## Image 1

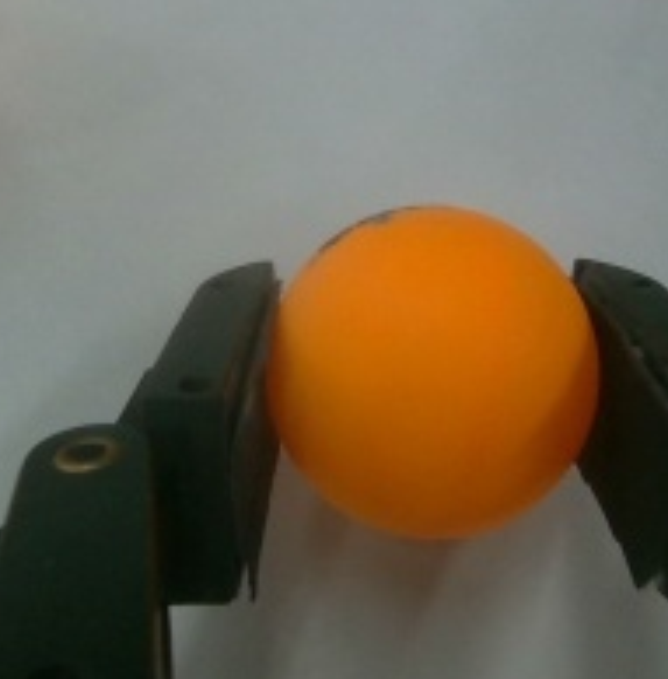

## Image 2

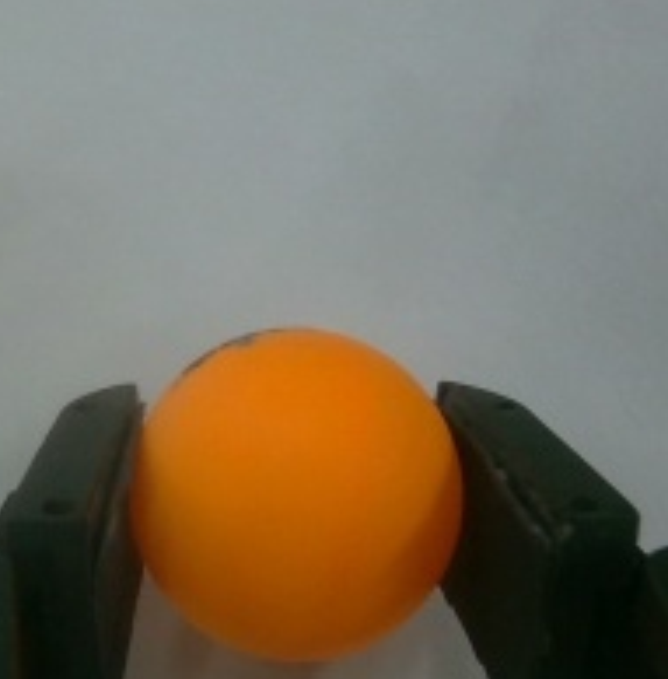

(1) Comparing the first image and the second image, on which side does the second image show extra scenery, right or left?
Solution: right
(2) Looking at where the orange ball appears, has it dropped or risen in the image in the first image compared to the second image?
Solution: risen
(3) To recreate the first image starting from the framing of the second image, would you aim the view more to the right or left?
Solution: left
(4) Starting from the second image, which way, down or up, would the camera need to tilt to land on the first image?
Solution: down
